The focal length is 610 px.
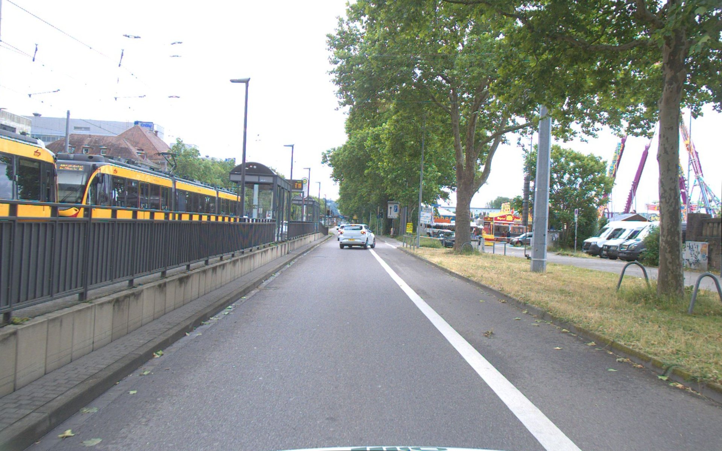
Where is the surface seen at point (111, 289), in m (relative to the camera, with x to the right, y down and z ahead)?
(-3.10, 0.78, 7.37)

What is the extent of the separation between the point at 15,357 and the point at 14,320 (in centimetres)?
53

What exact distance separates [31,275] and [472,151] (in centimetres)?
3011

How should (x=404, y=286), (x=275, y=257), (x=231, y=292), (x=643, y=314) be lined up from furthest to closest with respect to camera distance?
(x=275, y=257) → (x=404, y=286) → (x=231, y=292) → (x=643, y=314)

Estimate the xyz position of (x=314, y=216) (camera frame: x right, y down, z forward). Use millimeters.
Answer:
(-4182, -398, 48699)

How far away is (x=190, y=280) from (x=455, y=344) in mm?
4725

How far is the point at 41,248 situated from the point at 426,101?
31218 mm

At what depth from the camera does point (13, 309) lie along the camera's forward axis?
4841mm

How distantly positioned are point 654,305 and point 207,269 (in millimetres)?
8460

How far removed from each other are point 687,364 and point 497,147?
2906cm

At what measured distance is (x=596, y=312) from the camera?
10.2 metres

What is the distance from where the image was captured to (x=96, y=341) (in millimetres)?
6221

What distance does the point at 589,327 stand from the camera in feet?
28.2

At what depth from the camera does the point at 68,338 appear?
18.4 feet

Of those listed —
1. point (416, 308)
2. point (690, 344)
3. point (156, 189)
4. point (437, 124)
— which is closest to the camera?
point (690, 344)

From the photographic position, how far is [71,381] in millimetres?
5156

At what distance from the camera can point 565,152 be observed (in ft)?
177

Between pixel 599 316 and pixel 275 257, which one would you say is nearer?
pixel 599 316

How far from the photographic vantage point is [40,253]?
5268 mm

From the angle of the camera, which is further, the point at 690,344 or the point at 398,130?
the point at 398,130

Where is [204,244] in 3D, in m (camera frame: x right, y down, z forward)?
(-3.09, 0.41, 11.54)

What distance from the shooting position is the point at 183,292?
31.5 ft

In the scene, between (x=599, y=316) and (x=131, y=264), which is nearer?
(x=131, y=264)
